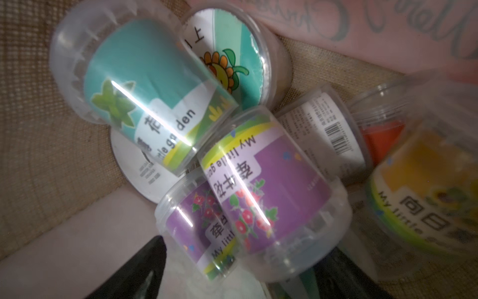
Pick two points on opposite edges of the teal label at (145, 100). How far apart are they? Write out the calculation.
True size ~ 5.2 cm
Opposite edges: (119, 130), (188, 53)
Size in the image = sqrt((188 - 119)**2 + (130 - 53)**2) = 103 px
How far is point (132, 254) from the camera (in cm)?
12.6
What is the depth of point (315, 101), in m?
0.128
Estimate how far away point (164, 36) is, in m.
0.085
